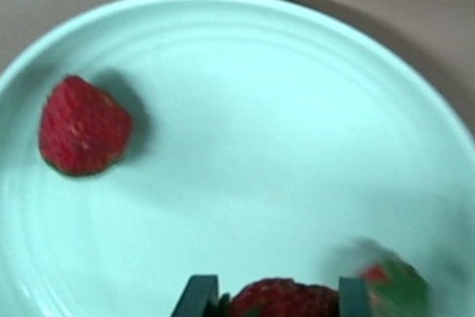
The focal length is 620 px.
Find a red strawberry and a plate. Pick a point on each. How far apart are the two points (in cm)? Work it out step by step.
Red strawberry: pixel (83, 127), depth ≈ 20.4 cm
Plate: pixel (290, 149), depth ≈ 22.0 cm
Gap across the image ≈ 6.8 cm
Depth gap = 22.0 - 20.4 = 1.6 cm
Distance = sqrt(gap across the image^2 + depth gap^2) = sqrt(6.8^2 + 1.6^2) = 7.0 cm
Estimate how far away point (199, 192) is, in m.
0.230
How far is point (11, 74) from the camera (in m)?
0.202
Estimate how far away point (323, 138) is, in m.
0.217
